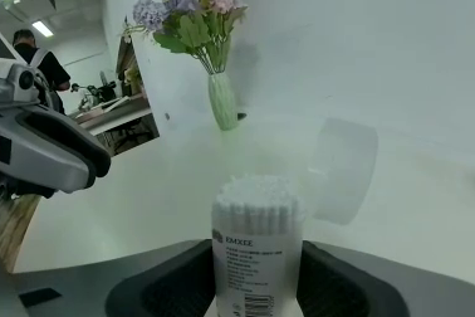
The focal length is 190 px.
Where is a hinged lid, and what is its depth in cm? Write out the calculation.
Location: (344, 165)
Endpoints: (309, 163), (371, 180)
Span in pixels = √((371 - 309)² + (180 - 163)²) = 64 px
True span ≈ 8.6 cm
Depth = focal length · true span / span in pixels = 190 · 8.6 / 64 = 25.5 cm
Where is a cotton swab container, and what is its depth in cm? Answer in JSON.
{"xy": [256, 248], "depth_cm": 7.4}
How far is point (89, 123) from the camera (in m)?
1.206
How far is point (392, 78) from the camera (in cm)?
25.4
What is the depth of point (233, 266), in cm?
7.7
